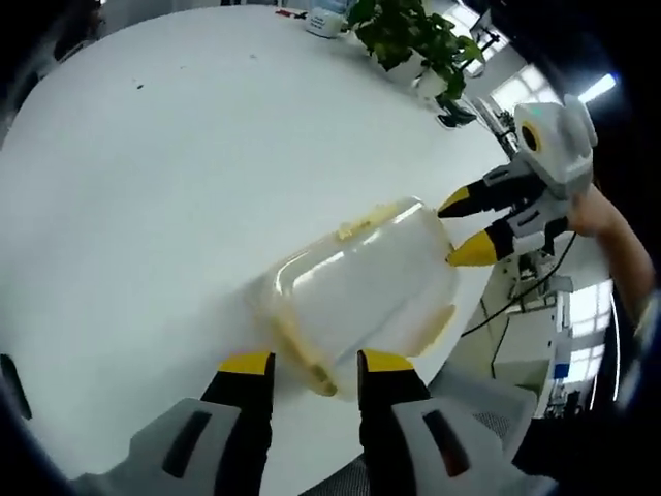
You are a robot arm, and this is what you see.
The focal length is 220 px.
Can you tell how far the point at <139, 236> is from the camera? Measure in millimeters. Looks like 143 mm.
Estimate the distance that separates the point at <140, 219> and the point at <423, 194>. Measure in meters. Around 0.376 m.
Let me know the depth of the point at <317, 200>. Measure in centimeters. It's roughly 23.0 cm from the lens.
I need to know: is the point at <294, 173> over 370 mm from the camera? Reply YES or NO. NO
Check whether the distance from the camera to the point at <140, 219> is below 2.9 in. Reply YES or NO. NO
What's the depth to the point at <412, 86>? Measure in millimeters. Close to 433 mm.
